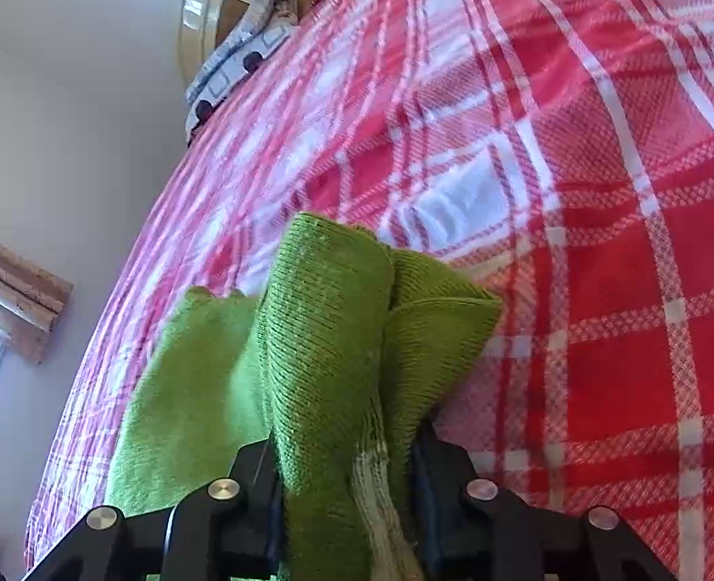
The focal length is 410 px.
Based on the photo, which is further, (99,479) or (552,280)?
(99,479)

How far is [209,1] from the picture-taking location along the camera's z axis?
50.13 inches

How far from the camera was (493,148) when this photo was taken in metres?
0.171

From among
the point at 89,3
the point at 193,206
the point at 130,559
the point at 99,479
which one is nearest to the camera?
the point at 130,559

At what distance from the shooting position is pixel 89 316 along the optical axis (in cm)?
156.5

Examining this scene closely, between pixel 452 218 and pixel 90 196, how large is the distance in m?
2.111

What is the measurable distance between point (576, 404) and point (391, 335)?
0.193ft

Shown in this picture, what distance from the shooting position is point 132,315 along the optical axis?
0.561m

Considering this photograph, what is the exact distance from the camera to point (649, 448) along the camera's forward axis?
0.267 ft

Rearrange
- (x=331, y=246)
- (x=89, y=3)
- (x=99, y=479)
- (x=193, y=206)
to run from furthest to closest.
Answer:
(x=89, y=3)
(x=193, y=206)
(x=99, y=479)
(x=331, y=246)

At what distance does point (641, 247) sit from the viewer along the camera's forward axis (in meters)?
0.110

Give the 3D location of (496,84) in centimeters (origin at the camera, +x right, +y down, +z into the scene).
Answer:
(7.9, -11.7, 20.1)

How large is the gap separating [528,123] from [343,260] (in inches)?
4.45

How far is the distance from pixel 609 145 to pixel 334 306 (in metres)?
0.122

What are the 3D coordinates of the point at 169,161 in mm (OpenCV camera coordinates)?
(-1055, -739, 2065)

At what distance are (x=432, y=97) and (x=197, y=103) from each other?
1397mm

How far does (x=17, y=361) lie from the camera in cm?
128.5

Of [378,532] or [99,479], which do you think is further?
[99,479]

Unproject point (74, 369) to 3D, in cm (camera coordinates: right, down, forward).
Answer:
(-123.5, 33.6, 145.9)

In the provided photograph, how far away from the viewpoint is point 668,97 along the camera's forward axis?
11.6 cm

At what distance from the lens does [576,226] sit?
0.127m

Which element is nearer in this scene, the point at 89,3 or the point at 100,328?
the point at 100,328

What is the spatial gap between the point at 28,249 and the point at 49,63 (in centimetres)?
107.6
